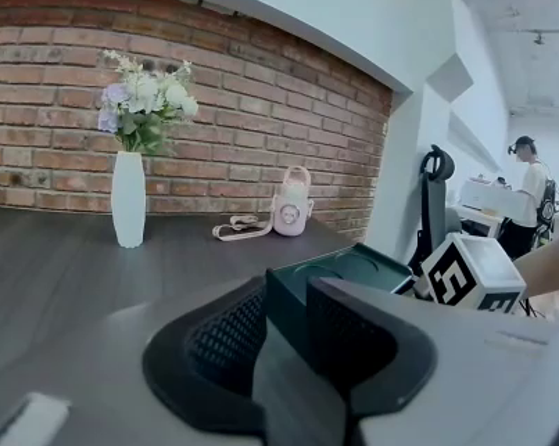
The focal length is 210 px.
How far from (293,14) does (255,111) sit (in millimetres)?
329

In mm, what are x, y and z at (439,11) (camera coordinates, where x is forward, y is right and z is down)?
(586, 872, -1087)

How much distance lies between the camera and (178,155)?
1.874ft

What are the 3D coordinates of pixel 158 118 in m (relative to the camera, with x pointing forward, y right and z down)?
(0.332, -0.231, -0.188)

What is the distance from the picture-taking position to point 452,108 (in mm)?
1096

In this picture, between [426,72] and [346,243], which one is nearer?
[346,243]

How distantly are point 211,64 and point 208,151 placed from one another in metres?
0.272

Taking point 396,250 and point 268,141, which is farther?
point 396,250

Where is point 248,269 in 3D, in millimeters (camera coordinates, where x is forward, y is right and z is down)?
(446, -64, 99)

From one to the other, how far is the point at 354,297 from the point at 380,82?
3.805 ft

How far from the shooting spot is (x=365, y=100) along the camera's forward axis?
32.94 inches

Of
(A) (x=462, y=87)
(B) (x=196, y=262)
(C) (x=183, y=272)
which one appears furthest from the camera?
(A) (x=462, y=87)

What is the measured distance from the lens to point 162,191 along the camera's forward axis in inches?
23.26

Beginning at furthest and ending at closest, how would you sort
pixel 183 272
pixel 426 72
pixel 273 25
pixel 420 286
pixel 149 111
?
pixel 426 72
pixel 273 25
pixel 183 272
pixel 149 111
pixel 420 286

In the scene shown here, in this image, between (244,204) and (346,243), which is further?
(244,204)

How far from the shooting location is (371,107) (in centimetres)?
86.8

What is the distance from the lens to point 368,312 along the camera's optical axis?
0.228 feet

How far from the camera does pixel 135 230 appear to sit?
1.377ft

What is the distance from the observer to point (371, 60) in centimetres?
60.9

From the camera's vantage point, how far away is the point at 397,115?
0.923 meters

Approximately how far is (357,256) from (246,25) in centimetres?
74.8

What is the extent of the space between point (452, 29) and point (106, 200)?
1.638 metres

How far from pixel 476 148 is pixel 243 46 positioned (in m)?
2.845
